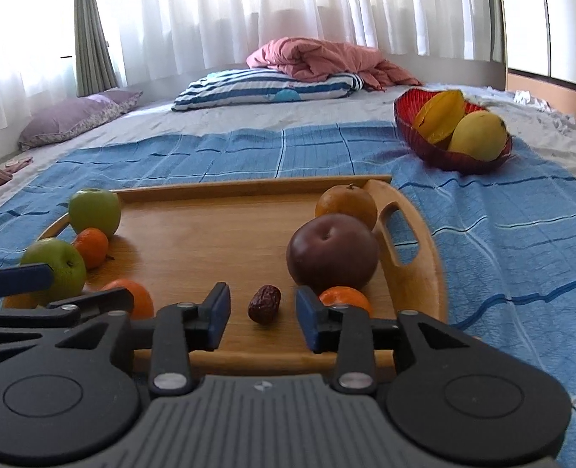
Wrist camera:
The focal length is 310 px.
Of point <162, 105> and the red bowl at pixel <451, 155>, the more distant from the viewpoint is point <162, 105>.
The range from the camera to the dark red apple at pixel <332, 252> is 20.4cm.
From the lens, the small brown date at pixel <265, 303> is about 20.0cm away.
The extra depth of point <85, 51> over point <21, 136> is 19.9cm.
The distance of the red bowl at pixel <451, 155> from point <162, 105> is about 142.6cm.
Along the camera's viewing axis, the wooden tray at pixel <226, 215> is 33.8cm out.
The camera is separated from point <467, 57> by 135.5cm.
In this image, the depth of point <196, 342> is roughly 9.1cm.
